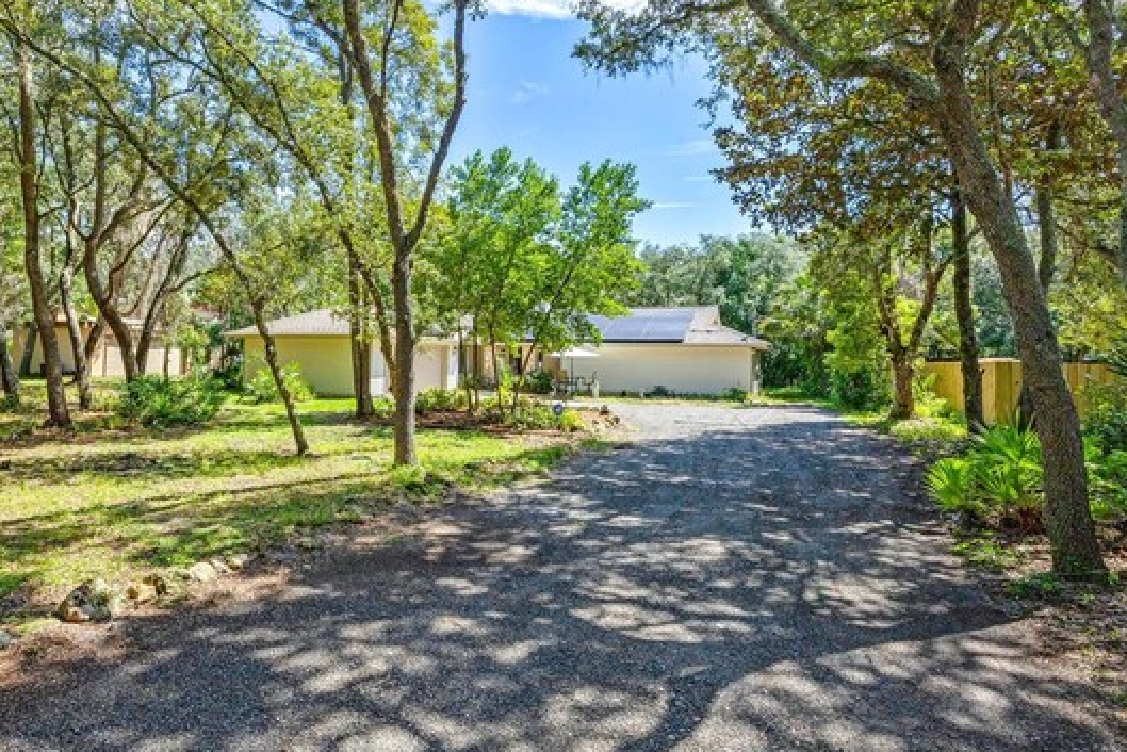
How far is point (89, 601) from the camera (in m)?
4.20
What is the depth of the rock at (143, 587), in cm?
450.6
